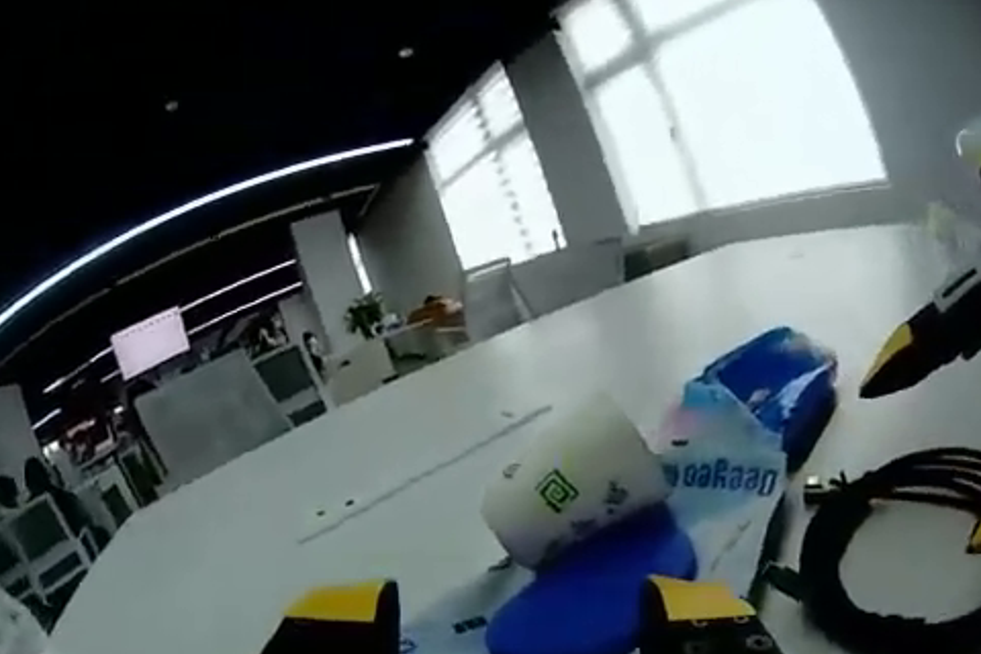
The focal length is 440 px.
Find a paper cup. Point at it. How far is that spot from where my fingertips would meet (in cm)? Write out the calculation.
Where the fingertips would meet: pixel (519, 550), depth ≈ 12.4 cm
Paper cup: pixel (589, 471), depth ≈ 19.3 cm
Ahead = object depth - fingertip depth = 19.3 - 12.4 = 6.9 cm
Right of the fingertips ≈ 3.0 cm
Down from the fingertips ≈ -1.1 cm
Distance = sqrt(ahead^2 + right^2 + down^2) = sqrt(6.9^2 + 3.0^2 + (-1.1)^2) = 7.6 cm
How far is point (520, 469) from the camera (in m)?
0.21
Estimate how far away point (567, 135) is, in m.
2.73
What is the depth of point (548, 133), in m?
2.84
